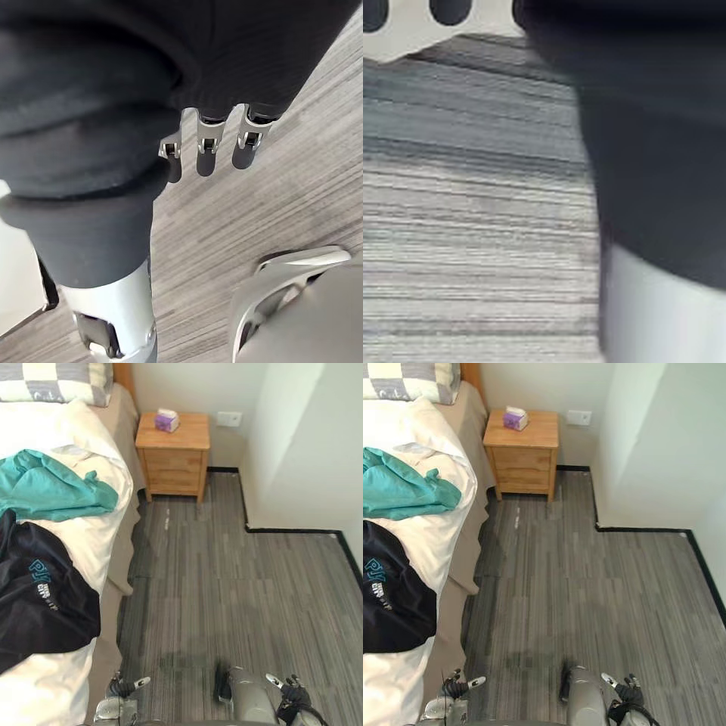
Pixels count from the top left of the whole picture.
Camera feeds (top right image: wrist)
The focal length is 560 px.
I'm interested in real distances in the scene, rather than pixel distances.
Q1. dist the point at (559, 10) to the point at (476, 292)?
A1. About 57.1 centimeters.

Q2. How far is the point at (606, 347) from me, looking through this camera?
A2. About 9.5 centimeters.

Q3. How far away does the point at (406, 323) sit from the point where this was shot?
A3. About 56.2 centimeters.

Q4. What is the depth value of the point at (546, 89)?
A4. About 67.1 centimeters.

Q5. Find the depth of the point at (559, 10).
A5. About 5.8 centimeters.

